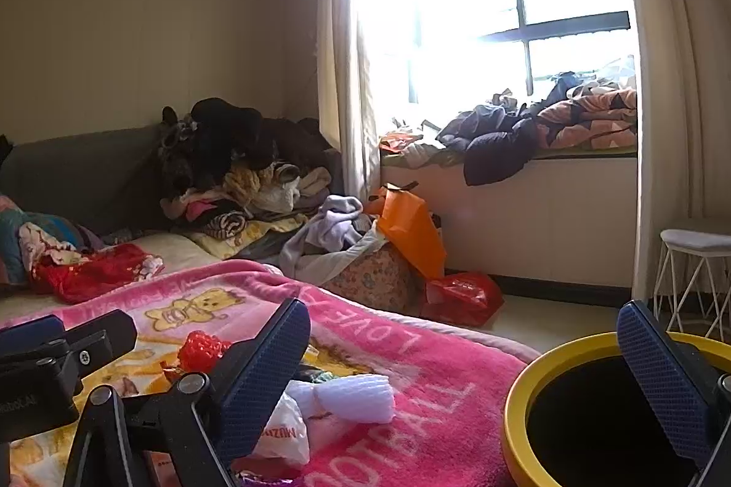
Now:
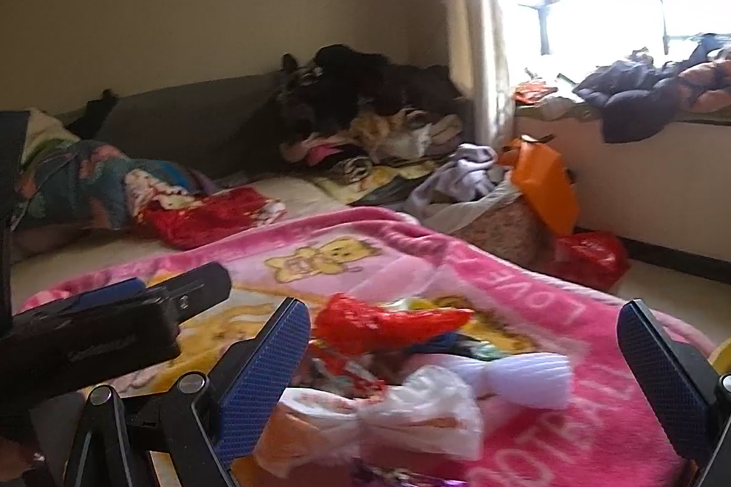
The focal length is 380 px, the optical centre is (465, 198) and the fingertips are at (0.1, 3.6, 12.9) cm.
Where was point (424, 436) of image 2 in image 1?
[264, 445]
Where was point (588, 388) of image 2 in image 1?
[417, 405]
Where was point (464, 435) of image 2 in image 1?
[295, 443]
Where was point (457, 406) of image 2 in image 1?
[286, 417]
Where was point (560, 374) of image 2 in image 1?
[380, 392]
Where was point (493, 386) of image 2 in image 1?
[324, 405]
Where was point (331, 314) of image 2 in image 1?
[188, 348]
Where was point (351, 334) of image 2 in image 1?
[204, 363]
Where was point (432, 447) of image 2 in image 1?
[271, 453]
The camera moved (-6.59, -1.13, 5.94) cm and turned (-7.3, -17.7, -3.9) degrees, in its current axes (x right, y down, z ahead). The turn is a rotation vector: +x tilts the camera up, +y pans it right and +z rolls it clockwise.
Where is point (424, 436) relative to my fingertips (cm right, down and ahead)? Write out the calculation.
Same point in image 1: (264, 445)
Lens distortion: too large to triangulate
Estimated depth ≈ 22.1 cm
Right of the camera ≈ -2.9 cm
Down from the camera ≈ 16.3 cm
Offset = (right, down, depth) − fingertips = (-2.9, 16.3, 22.1) − (0.1, 3.6, 12.9) = (-3.0, 12.7, 9.2) cm
Between the fingers? no
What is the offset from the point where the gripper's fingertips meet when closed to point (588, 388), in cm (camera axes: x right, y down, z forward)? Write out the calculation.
Same point in image 1: (417, 405)
Lens distortion: too large to triangulate
Estimated depth ≈ 30.4 cm
Right of the camera ≈ 11.3 cm
Down from the camera ≈ 17.4 cm
Offset = (right, down, depth) − fingertips = (11.3, 17.4, 30.4) − (0.1, 3.6, 12.9) = (11.2, 13.8, 17.5) cm
Between the fingers? no
